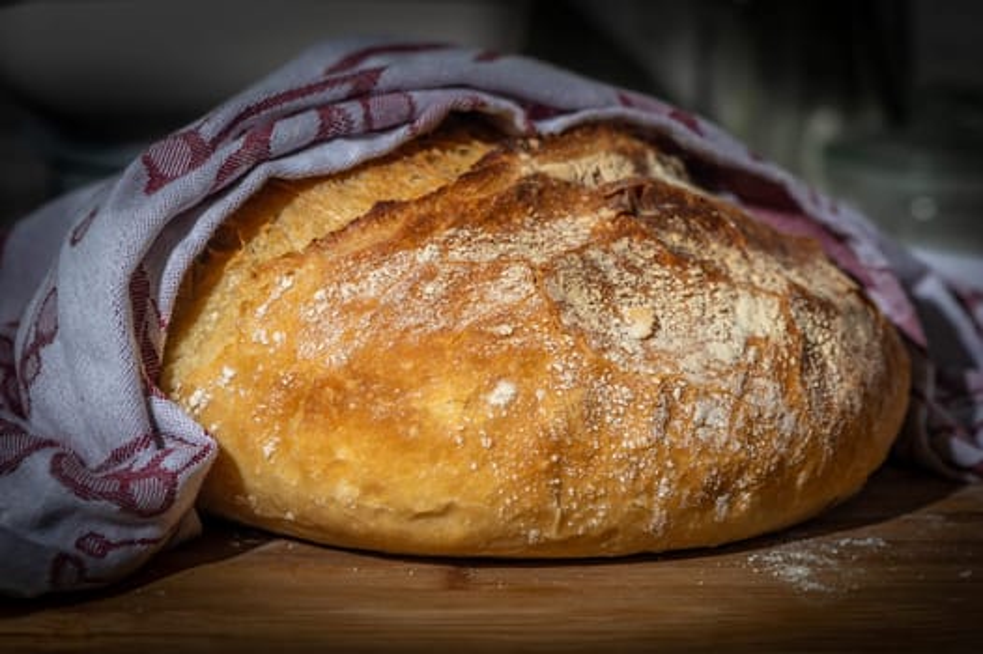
The range from the camera to the loaf of bread at (526, 354) is 25.2 inches.
The longest visible dimension of the loaf of bread at (526, 354) is 9.6 inches.
